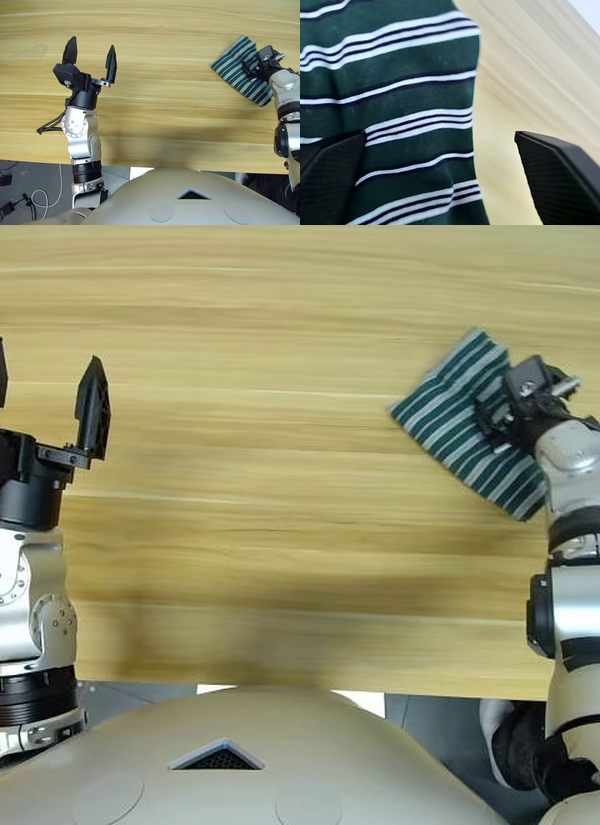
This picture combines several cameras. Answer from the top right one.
The distance between the camera and point (324,180) comes out to 0.060m.
Seen from the camera, the striped T-shirt at (350,52) lies at a depth of 0.091m.
The distance from the camera to point (429,186) is 0.084m.
Measured from the camera, point (402,154) is 0.086m away.
